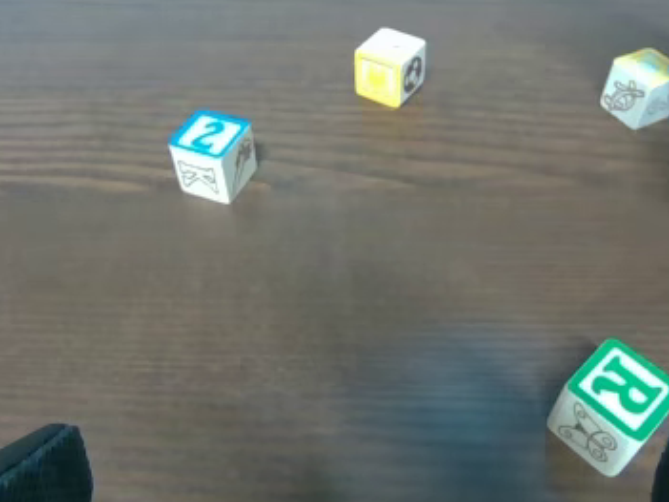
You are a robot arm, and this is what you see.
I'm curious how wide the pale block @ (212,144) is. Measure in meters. around 0.043 metres
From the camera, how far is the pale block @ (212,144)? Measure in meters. around 0.287 metres
